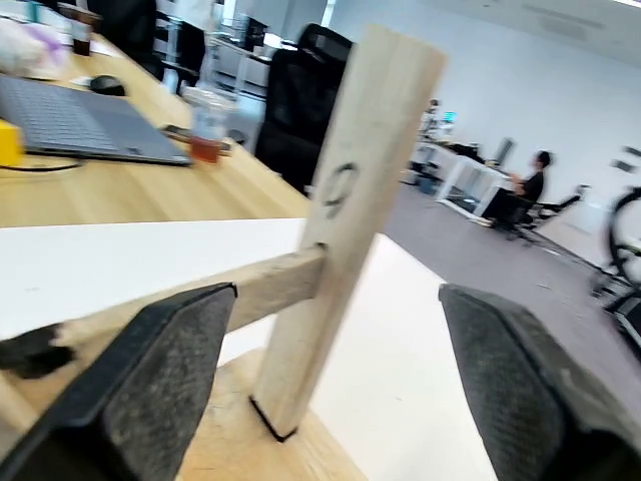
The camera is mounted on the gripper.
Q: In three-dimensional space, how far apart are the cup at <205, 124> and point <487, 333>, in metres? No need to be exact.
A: Around 0.66 metres.
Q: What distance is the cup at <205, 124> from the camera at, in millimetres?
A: The depth is 598 millimetres.
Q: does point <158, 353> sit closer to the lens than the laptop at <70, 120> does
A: yes
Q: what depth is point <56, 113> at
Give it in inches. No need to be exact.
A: That's 20 inches.
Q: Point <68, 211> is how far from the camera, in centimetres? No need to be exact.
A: It's about 36 centimetres away.
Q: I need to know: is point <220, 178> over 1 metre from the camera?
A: no
